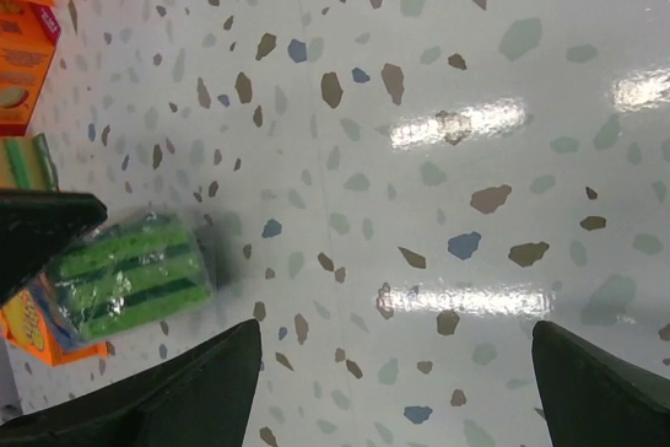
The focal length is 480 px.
### How far sideways must you move the gripper to be aligned with the green sponge pack at pixel (138,273) in meters? Use a full sentence.
For the fingers to line up with the green sponge pack at pixel (138,273), the hand should shift 0.151 m left.

### The orange pack at pixel (28,31), left of the hand or right of it? Use a full sentence.
Compared with the jaws, the orange pack at pixel (28,31) is off to the left.

### How far forward is the green sponge pack at pixel (138,273), measured from the fingertips along where the gripper points in meters? Use a full sentence.
The gripper's remaining advance to be level with the green sponge pack at pixel (138,273) is 0.097 m.

